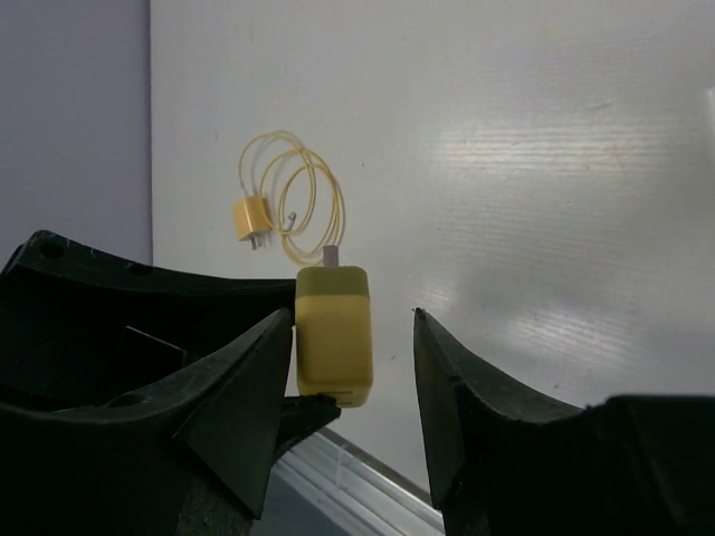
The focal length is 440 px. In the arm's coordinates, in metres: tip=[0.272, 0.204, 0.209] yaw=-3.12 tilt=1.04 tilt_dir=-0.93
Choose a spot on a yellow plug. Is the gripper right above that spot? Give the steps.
Yellow plug: at (251, 222)
Spot straight below the gripper: (352, 319)
Gap right in the picture ≈ -0.342 m
Gap up in the picture ≈ 0.034 m
Picture right, in the arm's axes = (cos(yaw), sin(yaw)) = (cos(-3.12), sin(-3.12)) = (-1.000, -0.022)
Picture up, in the arm's axes = (-sin(yaw), cos(yaw)) = (0.022, -1.000)
Move = gap right × picture right + gap up × picture up = -0.342 × (-1.000, -0.022) + 0.034 × (0.022, -1.000) = (0.343, -0.026) m
Target = tip + move = (0.272, 0.204) + (0.343, -0.026) = (0.615, 0.178) m
Distance to move = √(0.343² + (-0.026)²) = 0.344 m
Lined up (within 0.02 m)? 0.344 ≥ 0.02, so no
